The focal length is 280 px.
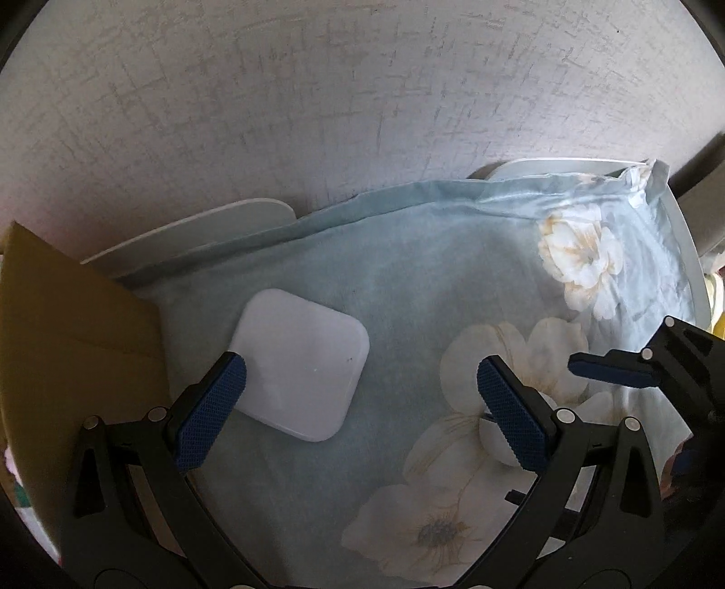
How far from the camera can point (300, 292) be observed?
7.27 inches

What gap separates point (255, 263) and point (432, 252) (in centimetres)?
13.0

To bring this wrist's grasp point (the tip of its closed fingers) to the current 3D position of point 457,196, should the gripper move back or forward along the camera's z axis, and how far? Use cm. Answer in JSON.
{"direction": "forward", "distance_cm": 8.8}

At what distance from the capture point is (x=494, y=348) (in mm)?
189

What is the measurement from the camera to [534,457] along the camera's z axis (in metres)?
0.061

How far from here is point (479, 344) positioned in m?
0.189

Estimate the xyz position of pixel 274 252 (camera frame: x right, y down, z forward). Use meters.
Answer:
(-0.064, -0.027, 0.190)

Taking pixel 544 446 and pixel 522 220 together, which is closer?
pixel 544 446

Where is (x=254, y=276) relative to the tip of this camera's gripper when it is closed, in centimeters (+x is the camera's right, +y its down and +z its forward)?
(-7.7, -4.4, 5.4)

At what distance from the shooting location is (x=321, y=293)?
18.6 cm

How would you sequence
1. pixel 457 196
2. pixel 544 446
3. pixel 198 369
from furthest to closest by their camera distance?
pixel 457 196 > pixel 198 369 > pixel 544 446

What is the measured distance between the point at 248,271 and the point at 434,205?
15.3cm

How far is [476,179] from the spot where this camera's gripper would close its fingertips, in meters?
0.192

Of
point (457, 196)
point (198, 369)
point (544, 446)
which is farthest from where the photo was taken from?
point (457, 196)

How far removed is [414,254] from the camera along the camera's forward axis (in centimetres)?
20.4

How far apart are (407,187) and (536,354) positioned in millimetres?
167

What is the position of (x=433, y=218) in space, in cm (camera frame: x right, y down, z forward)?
(5.5, -5.8, 21.5)

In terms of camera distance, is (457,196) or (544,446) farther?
(457,196)

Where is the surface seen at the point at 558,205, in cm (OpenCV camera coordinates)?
(20.5, -8.9, 23.3)

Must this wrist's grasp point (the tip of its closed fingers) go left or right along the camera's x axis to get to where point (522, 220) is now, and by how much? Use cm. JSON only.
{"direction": "right", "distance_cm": 14.8}

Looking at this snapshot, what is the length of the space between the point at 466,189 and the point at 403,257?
0.086m

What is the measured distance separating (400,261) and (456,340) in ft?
0.230

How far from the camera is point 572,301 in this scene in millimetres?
202

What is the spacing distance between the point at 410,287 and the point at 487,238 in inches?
3.26

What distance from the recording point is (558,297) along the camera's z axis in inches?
8.02

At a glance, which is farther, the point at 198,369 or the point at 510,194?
the point at 510,194

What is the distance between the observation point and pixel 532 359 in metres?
0.185
